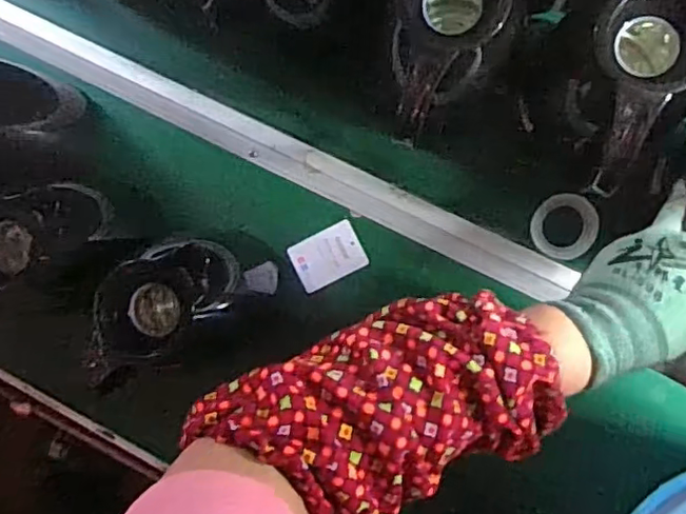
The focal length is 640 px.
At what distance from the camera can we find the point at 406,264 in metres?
0.61

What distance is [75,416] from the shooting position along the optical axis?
63.3cm

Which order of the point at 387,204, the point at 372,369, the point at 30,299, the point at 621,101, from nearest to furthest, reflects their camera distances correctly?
the point at 372,369
the point at 621,101
the point at 30,299
the point at 387,204

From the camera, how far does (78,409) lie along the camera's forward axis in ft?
2.04

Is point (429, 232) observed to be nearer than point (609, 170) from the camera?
No

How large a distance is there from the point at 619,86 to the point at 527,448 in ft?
0.77

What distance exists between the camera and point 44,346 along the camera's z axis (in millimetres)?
581

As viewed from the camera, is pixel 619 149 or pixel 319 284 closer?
pixel 619 149

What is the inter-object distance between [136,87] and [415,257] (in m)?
0.33

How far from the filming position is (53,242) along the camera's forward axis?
557 millimetres

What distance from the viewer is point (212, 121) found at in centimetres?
64.1

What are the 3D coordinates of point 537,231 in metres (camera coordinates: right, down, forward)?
(0.182, -0.024, 0.603)

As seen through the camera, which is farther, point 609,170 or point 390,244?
point 390,244

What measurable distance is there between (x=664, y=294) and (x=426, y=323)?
0.470ft

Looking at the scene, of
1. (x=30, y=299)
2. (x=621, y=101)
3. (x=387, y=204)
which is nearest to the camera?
(x=621, y=101)

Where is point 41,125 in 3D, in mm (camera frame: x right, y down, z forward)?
(-285, -124, 600)

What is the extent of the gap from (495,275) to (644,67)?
0.21m

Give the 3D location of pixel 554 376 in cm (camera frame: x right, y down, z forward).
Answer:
(11.7, 6.6, 35.7)

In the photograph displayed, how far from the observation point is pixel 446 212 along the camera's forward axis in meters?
0.61

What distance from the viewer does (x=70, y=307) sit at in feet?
1.93

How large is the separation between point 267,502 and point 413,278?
0.34m

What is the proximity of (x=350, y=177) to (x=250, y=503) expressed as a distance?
0.38m

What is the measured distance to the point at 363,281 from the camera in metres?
0.64
